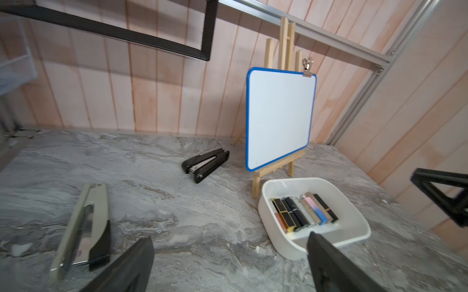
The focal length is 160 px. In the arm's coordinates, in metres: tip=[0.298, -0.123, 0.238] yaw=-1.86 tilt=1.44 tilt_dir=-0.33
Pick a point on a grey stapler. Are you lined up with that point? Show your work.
Grey stapler: at (83, 227)
Where the gripper would land if it went straight down: below the image
Offset right in the image ≈ -0.193 m
Offset up in the image ≈ 0.101 m
Image right, in the arm's axes = (cos(yaw), sin(yaw)) = (cos(-1.86), sin(-1.86)) = (-0.285, -0.958)
Image up, in the arm's axes = (-sin(yaw), cos(yaw)) = (0.958, -0.285)
Move = offset right · image right + offset up · image up = -0.193 · (-0.285, -0.958) + 0.101 · (0.958, -0.285) = (0.152, 0.156) m
Goal = tip + move = (0.298, -0.123) + (0.152, 0.156) = (0.450, 0.033) m
Distance to move = √(0.152² + 0.156²) = 0.218 m
Lined up (within 0.02 m)? 0.218 ≥ 0.02, so no
